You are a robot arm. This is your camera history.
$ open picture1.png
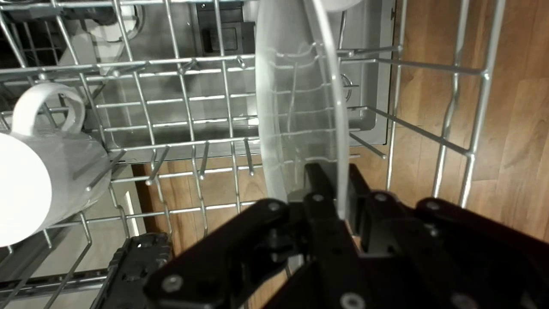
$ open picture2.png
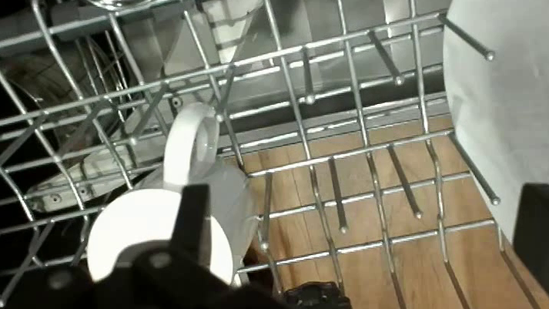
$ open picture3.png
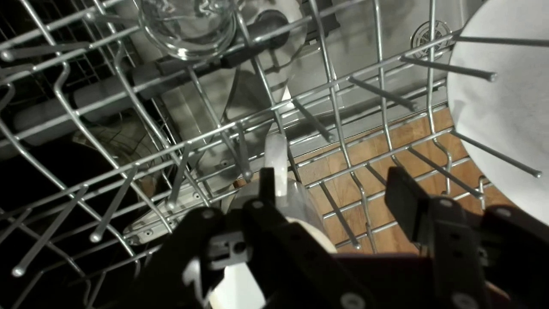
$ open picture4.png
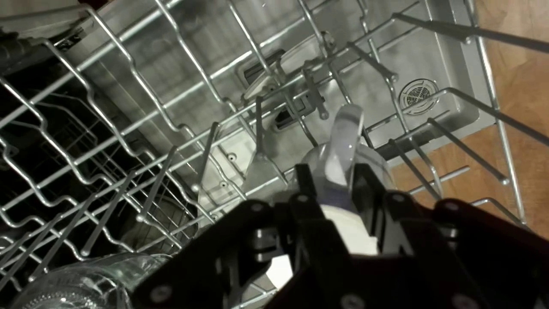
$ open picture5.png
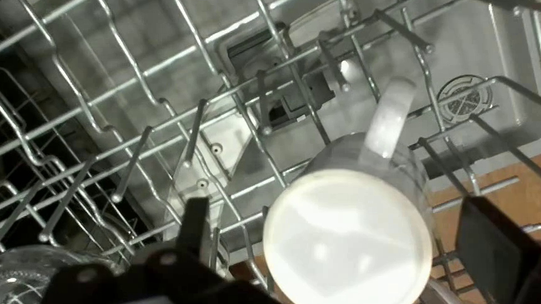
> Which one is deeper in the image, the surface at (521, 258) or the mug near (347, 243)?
the mug near (347, 243)
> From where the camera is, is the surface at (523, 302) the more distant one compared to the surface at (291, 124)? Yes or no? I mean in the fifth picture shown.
no
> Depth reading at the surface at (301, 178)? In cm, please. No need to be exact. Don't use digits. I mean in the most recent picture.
twenty-two centimetres
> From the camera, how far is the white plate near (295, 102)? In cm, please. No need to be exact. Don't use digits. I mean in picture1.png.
twenty-two centimetres
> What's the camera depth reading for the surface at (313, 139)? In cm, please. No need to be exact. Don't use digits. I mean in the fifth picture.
seventy-six centimetres
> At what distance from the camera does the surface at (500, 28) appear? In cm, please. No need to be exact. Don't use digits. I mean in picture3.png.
twenty centimetres
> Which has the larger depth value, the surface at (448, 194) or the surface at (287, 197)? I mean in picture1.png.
the surface at (448, 194)
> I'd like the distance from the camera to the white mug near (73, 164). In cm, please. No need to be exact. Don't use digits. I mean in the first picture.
twenty-five centimetres
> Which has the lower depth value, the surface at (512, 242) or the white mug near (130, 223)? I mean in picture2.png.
the surface at (512, 242)
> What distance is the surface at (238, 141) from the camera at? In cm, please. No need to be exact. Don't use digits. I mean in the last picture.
thirty-three centimetres
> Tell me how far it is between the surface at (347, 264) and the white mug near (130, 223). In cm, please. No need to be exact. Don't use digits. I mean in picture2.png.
eighty-nine centimetres
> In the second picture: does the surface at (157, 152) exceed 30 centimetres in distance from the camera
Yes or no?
yes
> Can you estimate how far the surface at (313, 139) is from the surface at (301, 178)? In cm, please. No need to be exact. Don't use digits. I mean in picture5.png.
fifty-four centimetres
